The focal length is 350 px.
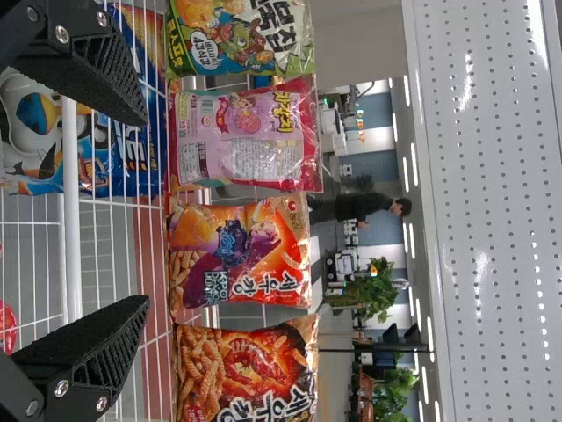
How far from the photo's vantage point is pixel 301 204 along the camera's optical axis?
510 mm

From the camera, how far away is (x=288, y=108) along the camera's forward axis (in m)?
0.490

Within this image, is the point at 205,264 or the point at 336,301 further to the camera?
the point at 336,301

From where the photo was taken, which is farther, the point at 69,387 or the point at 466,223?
the point at 466,223

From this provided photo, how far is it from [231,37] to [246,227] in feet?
0.877

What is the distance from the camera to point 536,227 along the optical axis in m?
0.446

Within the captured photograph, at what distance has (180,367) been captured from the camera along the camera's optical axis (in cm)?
44.7

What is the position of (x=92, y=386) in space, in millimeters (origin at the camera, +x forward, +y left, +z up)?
(96, 54, -50)

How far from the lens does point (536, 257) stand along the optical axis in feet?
1.466

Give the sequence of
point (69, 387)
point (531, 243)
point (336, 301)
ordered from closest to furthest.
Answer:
point (69, 387)
point (531, 243)
point (336, 301)

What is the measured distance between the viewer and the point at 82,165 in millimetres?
473

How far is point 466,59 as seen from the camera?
1.551 feet

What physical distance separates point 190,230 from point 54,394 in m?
0.375

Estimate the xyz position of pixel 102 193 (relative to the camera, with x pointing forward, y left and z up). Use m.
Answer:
(0.492, 0.261, 0.022)

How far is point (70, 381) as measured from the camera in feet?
0.291

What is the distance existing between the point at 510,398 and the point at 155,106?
628 mm

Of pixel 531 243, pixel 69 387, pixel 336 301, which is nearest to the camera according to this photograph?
pixel 69 387

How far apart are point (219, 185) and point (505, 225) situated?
1.276ft

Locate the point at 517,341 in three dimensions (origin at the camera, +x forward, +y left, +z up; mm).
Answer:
(444, -302, -172)

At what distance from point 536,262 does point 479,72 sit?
10.42 inches

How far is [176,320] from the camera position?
18.15 inches

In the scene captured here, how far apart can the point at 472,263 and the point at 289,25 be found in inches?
16.54

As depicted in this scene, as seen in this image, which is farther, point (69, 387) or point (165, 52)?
point (165, 52)
